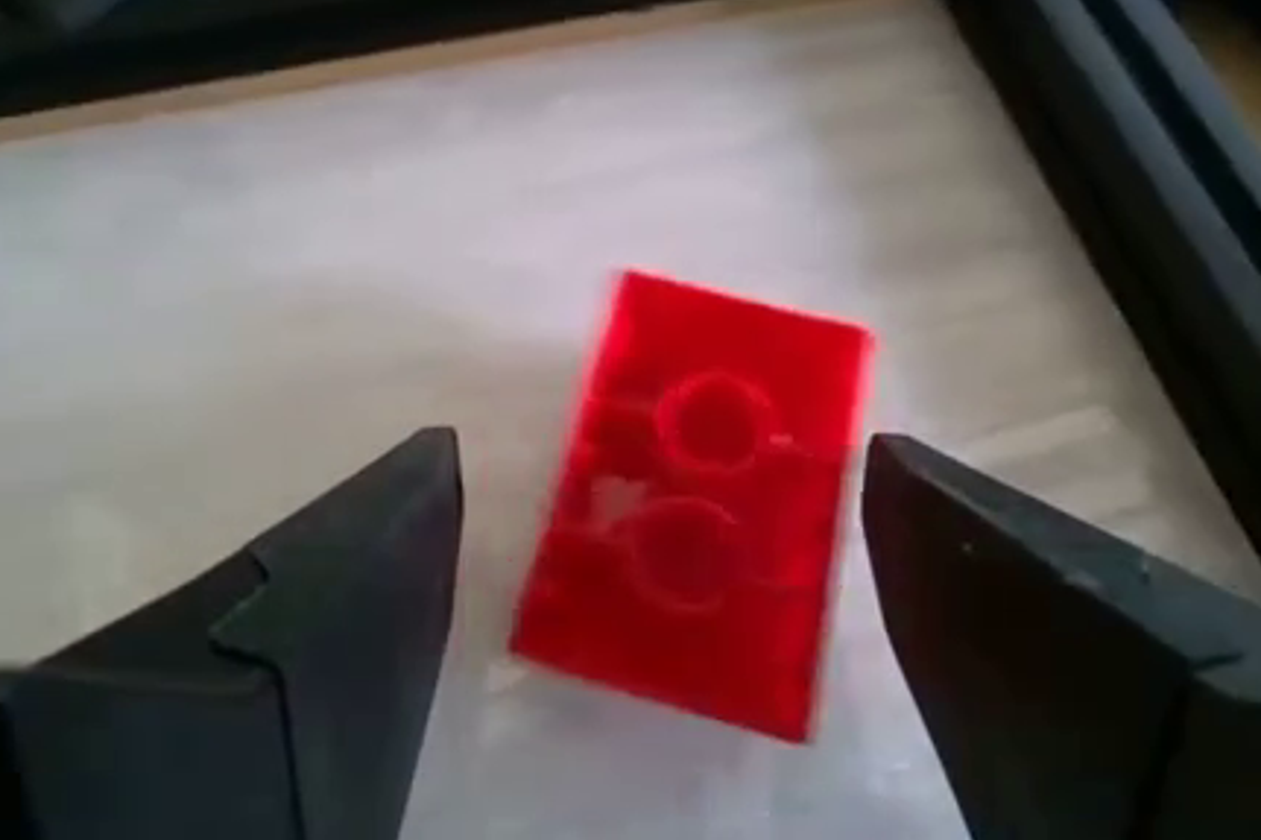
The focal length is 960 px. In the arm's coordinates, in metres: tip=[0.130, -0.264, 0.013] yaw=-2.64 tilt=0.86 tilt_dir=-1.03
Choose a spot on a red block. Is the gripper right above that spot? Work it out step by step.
Red block: pixel (691, 501)
Going straight down, the gripper lands at: (665, 493)
Offset right in the image ≈ 0.003 m
Offset up in the image ≈ -0.001 m
Image right, in the arm's axes = (cos(yaw), sin(yaw)) = (cos(-2.64), sin(-2.64)) = (-0.877, -0.481)
Image up, in the arm's axes = (-sin(yaw), cos(yaw)) = (0.481, -0.877)
Move = offset right · image right + offset up · image up = 0.003 · (-0.877, -0.481) + (-0.001) · (0.481, -0.877) = (-0.003, -0.001) m
Target = tip + move = (0.130, -0.264) + (-0.003, -0.001) = (0.127, -0.265) m
Distance to move = √((-0.003)² + (-0.001)²) = 0.003 m
Lined up (within 0.02 m)? 0.003 < 0.02, so yes
